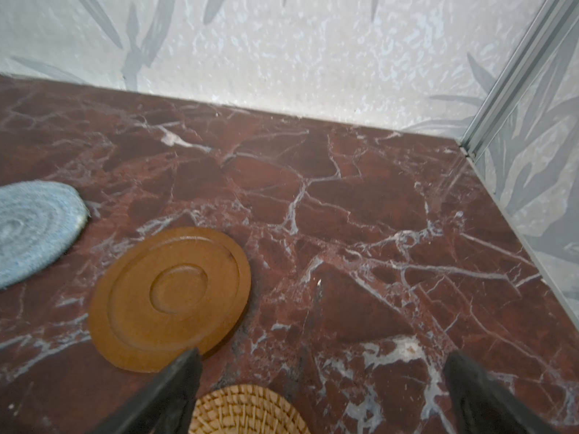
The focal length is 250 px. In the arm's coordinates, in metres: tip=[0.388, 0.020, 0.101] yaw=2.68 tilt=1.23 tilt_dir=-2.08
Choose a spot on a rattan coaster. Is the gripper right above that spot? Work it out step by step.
Rattan coaster: pixel (247, 413)
Spot straight below the gripper: (297, 407)
Gap right in the image ≈ -0.031 m
Gap up in the image ≈ -0.004 m
Image right, in the arm's axes = (cos(yaw), sin(yaw)) = (cos(2.68), sin(2.68)) = (-0.895, 0.445)
Image up, in the arm's axes = (-sin(yaw), cos(yaw)) = (-0.445, -0.895)
Move = gap right · image right + gap up · image up = -0.031 · (-0.895, 0.445) + (-0.004) · (-0.445, -0.895) = (0.030, -0.010) m
New position = tip + move = (0.388, 0.020) + (0.030, -0.010) = (0.418, 0.010) m
Length of the move = √(0.030² + (-0.010)²) = 0.032 m
Lined up (within 0.02 m)? 0.032 ≥ 0.02, so no
